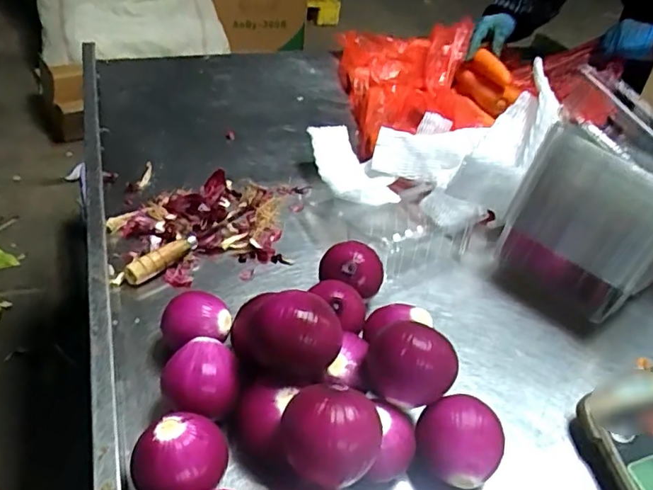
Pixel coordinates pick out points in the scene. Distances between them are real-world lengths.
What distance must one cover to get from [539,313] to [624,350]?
0.333 ft

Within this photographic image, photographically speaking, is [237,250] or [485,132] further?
[485,132]

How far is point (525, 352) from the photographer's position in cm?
64.9

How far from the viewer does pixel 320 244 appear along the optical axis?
2.486 feet

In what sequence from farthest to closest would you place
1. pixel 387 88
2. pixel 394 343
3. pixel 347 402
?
pixel 387 88, pixel 394 343, pixel 347 402

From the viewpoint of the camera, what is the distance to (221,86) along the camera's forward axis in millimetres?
1070

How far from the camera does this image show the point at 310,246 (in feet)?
2.460

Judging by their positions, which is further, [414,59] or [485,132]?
[414,59]

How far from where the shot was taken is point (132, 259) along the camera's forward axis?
0.668 meters

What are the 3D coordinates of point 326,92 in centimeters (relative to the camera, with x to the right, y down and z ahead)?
(-0.1, -30.2, 110.0)

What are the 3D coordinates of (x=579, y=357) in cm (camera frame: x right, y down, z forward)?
(29.6, 13.2, 66.0)

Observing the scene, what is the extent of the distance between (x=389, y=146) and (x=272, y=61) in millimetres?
438

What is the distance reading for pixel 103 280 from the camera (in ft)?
1.994

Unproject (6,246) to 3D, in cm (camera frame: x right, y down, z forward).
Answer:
(-100.1, 0.3, 169.8)

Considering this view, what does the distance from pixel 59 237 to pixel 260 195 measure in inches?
48.87

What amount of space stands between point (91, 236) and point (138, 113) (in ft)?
1.393

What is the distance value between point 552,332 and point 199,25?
212.7 cm

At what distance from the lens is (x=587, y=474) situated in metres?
0.537

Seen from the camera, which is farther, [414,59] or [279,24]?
[279,24]

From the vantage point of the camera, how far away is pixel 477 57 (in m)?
1.069

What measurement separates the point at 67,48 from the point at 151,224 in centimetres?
190.0

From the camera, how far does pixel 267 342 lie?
1.618 feet

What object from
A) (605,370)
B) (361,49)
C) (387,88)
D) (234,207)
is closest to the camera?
(605,370)
